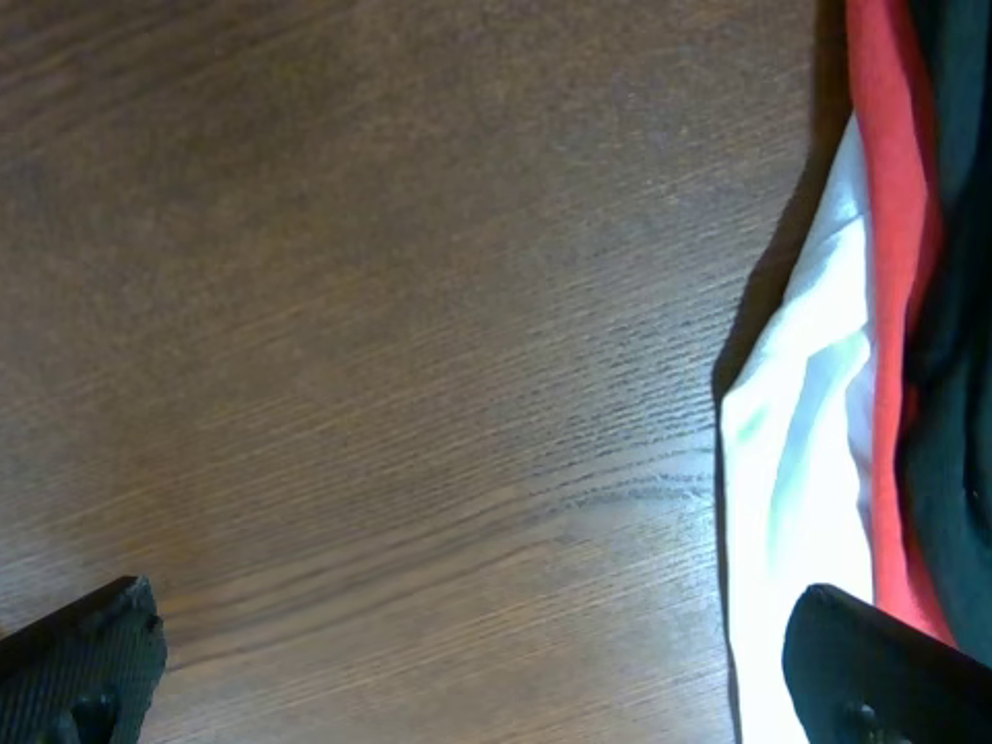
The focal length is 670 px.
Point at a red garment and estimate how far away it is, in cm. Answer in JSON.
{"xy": [889, 81], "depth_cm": 17.3}
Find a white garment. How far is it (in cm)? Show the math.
Position in the image: (798, 401)
Endpoints: (720, 429), (871, 432)
Span in the image = √((871 − 720)² + (432 − 429)²) = 151 px
Actual span ≈ 4.7 cm
Distance from the camera = focal length × actual span ÷ span in the image = 670 × 4.7 ÷ 151 = 20.9 cm
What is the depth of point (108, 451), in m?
0.21
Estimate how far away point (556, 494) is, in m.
0.22
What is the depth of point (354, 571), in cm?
23.0
